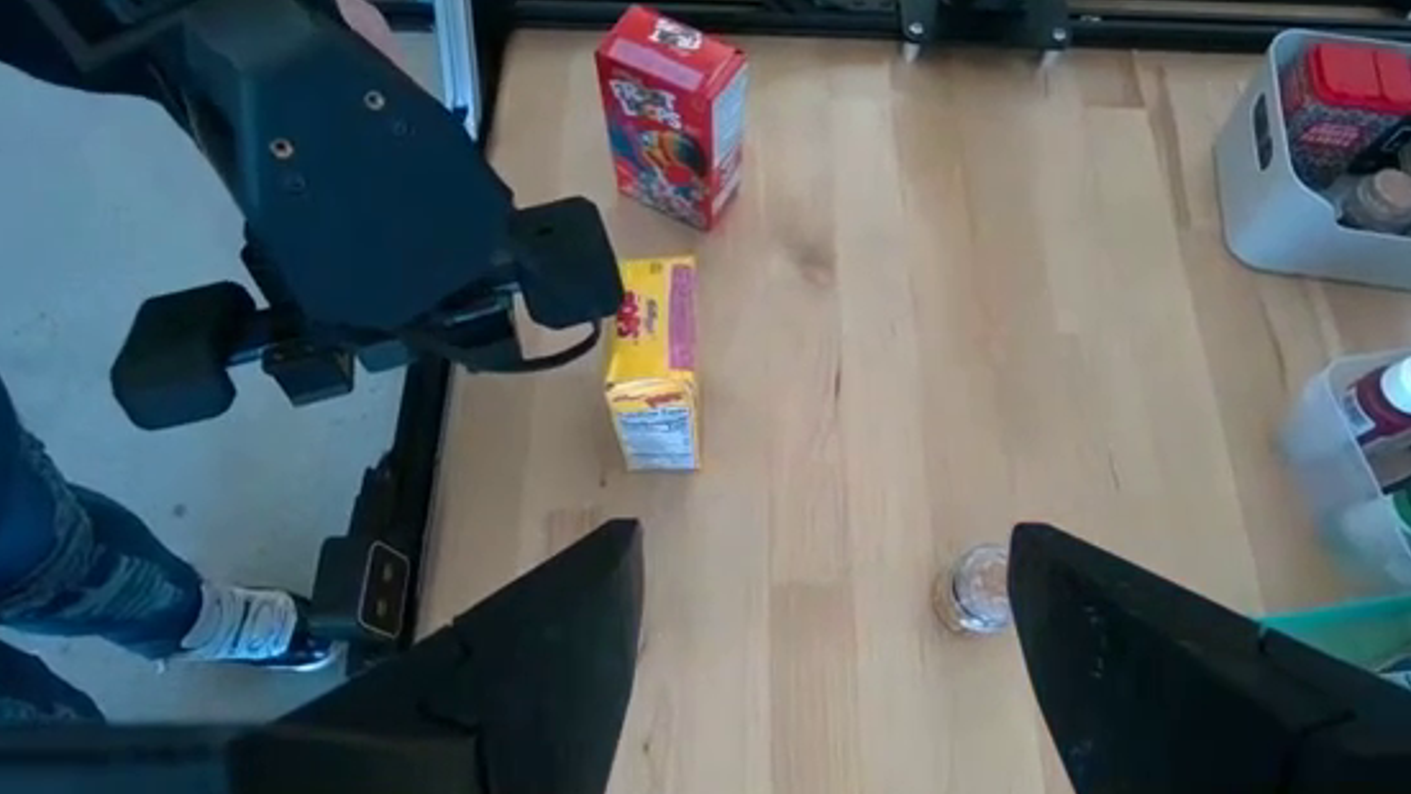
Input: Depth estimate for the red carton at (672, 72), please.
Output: 44.4 cm.
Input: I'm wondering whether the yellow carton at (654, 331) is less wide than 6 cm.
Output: Yes.
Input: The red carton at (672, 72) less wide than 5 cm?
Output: No.
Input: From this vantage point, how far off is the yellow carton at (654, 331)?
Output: 37.9 cm.
